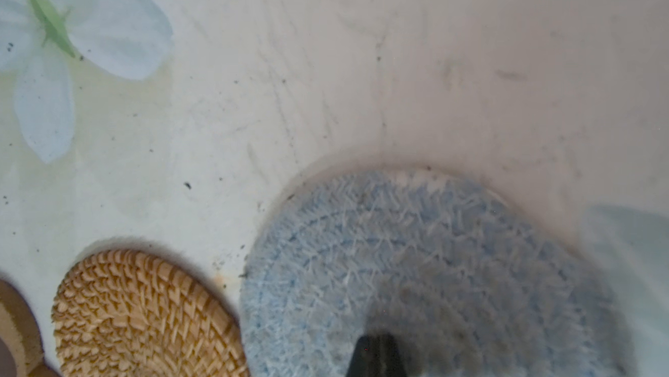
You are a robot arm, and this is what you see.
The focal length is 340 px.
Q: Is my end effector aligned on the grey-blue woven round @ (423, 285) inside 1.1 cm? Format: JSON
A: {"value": false}
